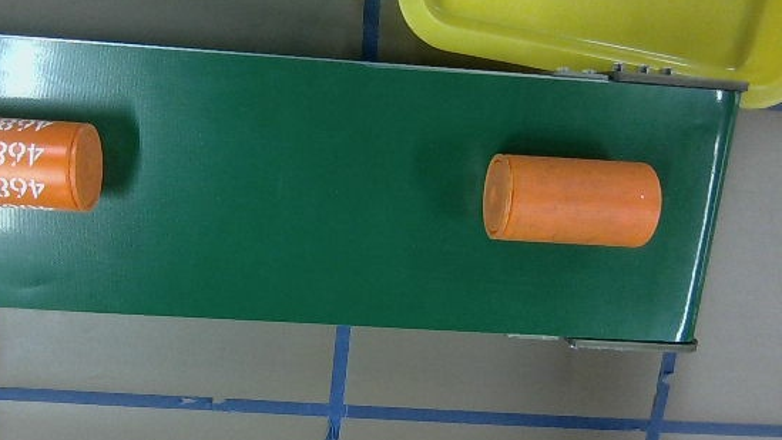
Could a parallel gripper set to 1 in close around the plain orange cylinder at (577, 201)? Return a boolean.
false
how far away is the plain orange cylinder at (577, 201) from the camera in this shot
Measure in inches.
13.4 in
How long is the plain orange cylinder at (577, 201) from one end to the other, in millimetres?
89 mm
